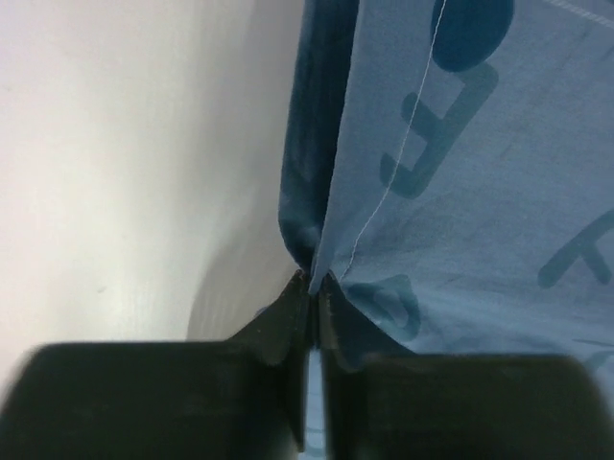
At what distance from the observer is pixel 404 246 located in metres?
0.173

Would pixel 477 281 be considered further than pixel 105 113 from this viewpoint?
Yes

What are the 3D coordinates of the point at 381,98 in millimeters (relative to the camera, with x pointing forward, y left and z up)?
(142, -26, 50)

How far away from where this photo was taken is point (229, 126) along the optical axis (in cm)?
15.5

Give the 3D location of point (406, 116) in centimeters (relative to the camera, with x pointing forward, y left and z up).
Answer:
(14.7, -3.7, 4.5)

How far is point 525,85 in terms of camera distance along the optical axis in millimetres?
141

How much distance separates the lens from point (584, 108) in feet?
0.477

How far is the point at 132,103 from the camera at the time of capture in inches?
5.95

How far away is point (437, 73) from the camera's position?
13.9cm

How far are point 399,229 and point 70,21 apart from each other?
152 millimetres

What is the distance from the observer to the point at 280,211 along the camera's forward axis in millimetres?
164

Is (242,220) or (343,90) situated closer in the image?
(343,90)

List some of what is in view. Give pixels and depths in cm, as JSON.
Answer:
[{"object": "blue mat", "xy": [480, 192], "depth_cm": 16.3}]

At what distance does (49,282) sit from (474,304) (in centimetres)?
22.9

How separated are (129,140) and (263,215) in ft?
0.217

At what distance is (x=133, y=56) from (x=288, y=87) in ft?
0.196

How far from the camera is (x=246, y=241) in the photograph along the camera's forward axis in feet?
0.610
